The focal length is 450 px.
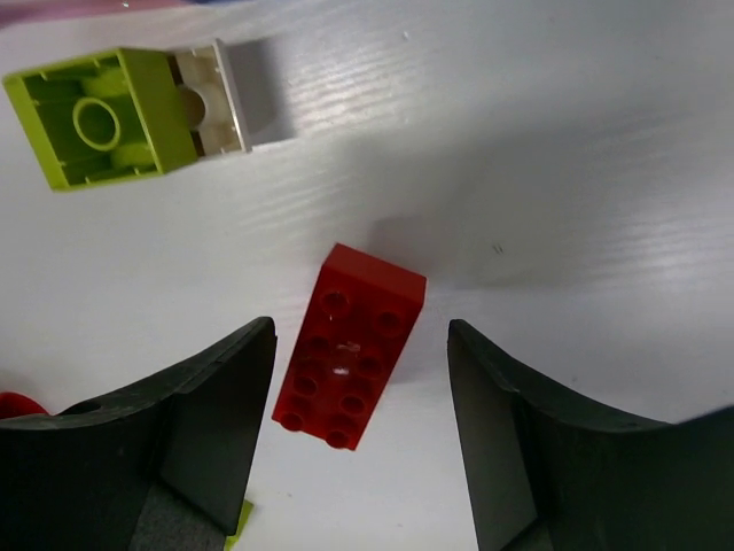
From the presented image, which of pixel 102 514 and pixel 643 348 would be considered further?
pixel 643 348

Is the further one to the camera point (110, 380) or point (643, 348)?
point (110, 380)

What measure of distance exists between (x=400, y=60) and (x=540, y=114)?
0.152 ft

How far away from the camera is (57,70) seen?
0.11m

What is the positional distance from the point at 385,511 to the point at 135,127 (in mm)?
196

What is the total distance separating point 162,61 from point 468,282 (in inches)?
4.67

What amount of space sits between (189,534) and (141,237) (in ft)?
0.41

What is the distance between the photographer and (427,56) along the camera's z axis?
137 mm

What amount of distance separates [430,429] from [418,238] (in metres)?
0.09

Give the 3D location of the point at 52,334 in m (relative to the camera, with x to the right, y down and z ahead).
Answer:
(-0.149, 0.029, 0.204)

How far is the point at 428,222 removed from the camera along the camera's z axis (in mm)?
158

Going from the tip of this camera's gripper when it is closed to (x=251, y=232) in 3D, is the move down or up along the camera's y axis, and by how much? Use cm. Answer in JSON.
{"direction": "up", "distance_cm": 3.4}

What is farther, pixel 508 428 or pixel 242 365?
pixel 242 365

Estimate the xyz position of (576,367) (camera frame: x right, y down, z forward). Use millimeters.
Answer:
(76, 37, 172)

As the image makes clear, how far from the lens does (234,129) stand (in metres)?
0.13

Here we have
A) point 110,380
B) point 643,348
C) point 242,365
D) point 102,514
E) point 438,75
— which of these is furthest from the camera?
point 110,380

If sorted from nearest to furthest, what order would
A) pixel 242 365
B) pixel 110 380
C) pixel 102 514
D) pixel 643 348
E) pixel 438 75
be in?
pixel 102 514 < pixel 242 365 < pixel 438 75 < pixel 643 348 < pixel 110 380

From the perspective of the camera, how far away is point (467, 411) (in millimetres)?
115

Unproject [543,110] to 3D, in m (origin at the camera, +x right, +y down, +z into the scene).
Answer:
(0.051, -0.050, 0.138)

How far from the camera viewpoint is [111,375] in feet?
0.69

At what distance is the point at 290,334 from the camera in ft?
0.61

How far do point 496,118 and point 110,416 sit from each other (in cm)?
12.8

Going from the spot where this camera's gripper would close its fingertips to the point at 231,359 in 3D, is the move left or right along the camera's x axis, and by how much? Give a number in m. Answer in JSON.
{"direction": "left", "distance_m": 0.029}

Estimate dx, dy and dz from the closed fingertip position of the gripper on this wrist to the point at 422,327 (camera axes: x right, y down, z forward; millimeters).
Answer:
(23, 2, 25)

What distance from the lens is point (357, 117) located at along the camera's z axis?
0.483ft

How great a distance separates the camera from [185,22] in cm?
14.3

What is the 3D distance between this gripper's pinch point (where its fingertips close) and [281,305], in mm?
45
